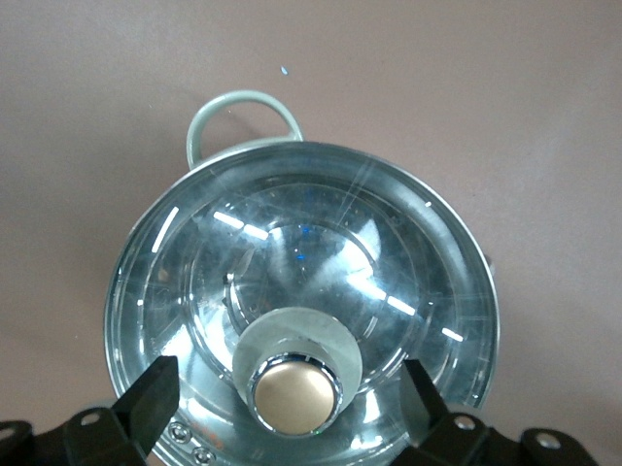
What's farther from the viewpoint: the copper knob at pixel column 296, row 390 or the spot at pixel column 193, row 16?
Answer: The spot at pixel column 193, row 16.
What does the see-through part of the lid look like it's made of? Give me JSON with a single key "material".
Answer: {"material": "glass"}
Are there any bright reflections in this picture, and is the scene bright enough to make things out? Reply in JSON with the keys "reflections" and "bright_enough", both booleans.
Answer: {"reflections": true, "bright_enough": true}
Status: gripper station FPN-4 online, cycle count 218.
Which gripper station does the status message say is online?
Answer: The status message says station FPN-4 is online.
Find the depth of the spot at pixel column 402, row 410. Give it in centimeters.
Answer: Around 14.4 cm.
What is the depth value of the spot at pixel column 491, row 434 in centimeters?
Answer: Around 10.2 cm.
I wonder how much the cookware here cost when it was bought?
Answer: I can't tell what it cost from a photo.
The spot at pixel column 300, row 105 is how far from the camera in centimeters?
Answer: Around 33.6 cm.
